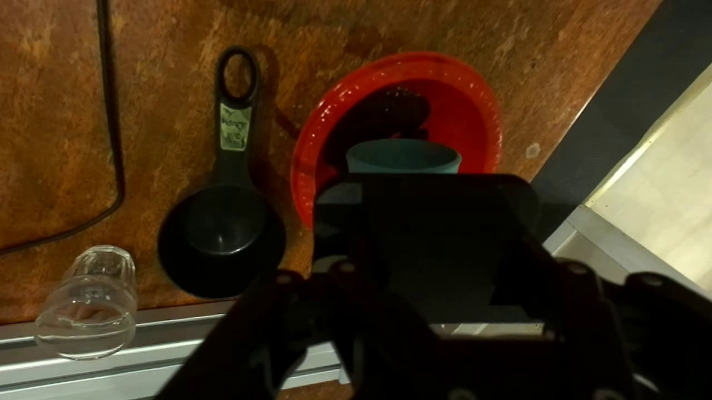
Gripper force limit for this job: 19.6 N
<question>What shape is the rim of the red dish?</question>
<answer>Round</answer>
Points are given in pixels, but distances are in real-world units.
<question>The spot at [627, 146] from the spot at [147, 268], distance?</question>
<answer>1746 mm</answer>
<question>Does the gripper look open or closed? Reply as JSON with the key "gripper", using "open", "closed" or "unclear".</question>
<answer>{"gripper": "unclear"}</answer>
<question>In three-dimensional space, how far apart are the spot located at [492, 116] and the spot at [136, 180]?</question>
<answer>236 mm</answer>
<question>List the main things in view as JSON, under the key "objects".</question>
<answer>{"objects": ["black measuring scoop", "red dish", "blue-green cup", "clear cup", "dark cable", "brown wood-look surface", "metal rails", "black gripper"]}</answer>
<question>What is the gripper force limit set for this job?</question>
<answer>19.6 N</answer>
